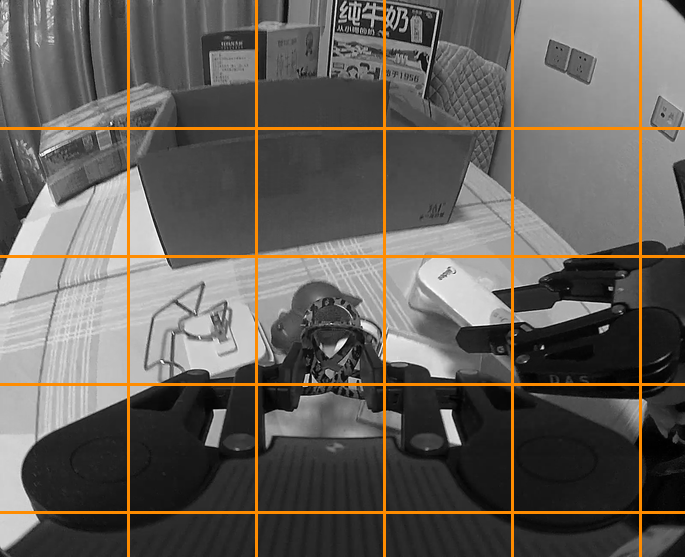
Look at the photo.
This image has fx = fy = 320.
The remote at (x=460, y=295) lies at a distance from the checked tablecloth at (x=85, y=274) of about 0.375 m.
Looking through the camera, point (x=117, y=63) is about 0.893 m away.
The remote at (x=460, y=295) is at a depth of 0.210 m.
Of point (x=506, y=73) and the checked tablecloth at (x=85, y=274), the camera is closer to the checked tablecloth at (x=85, y=274).
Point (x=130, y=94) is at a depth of 0.464 m.
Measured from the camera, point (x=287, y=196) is 0.284 m away.
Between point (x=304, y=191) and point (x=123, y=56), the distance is 1.342 m.
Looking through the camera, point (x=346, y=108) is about 0.442 m away.
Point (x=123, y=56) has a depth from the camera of 0.887 m.
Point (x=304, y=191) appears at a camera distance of 0.287 m.
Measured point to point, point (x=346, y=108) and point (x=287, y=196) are 0.247 m apart.
